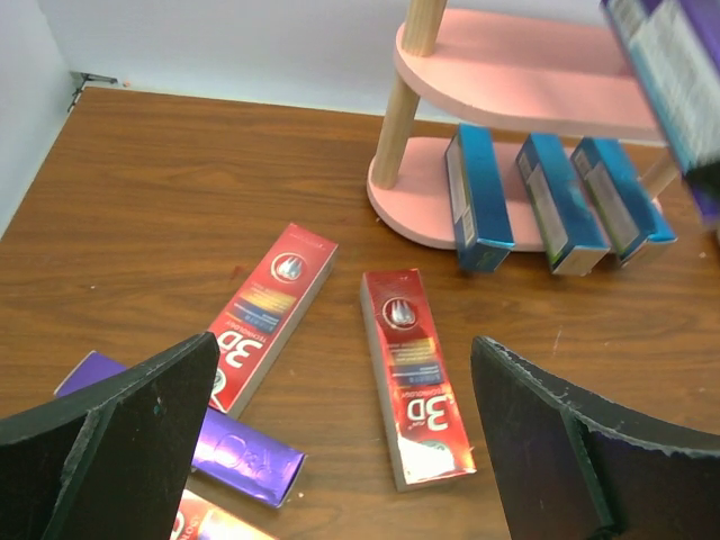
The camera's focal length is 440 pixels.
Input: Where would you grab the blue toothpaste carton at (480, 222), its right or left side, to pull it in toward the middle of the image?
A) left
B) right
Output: A)
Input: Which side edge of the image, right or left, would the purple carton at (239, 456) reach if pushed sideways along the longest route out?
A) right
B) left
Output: A)
